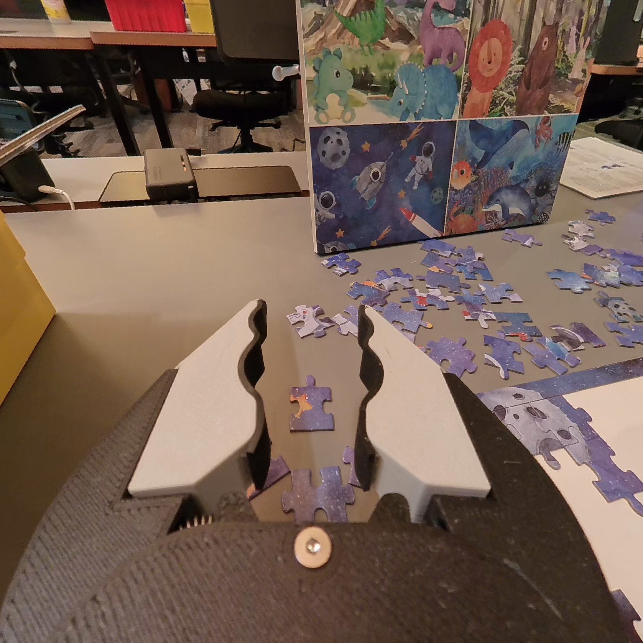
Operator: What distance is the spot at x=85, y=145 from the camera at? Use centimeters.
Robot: 251
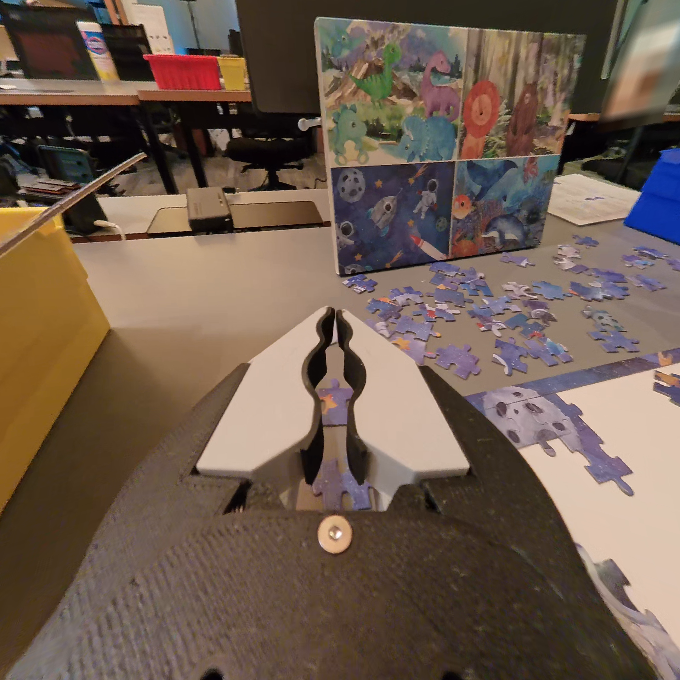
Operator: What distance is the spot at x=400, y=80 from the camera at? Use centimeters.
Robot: 28
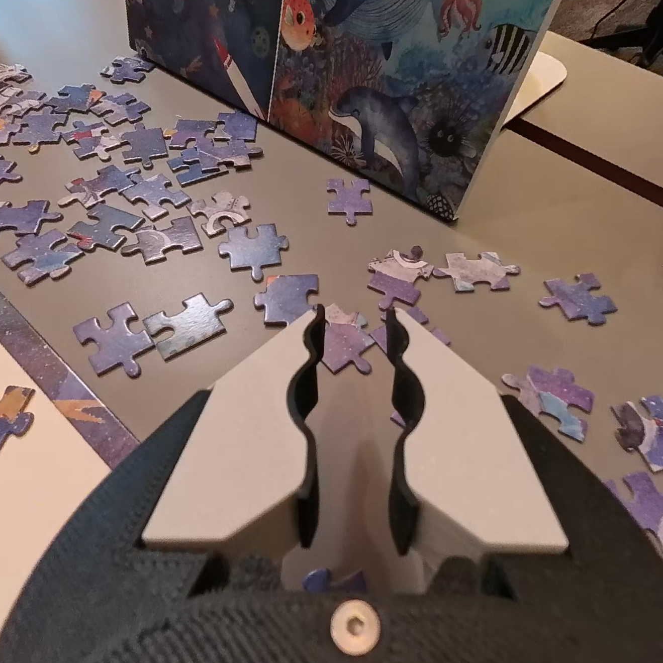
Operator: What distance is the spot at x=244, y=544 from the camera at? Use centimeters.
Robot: 6
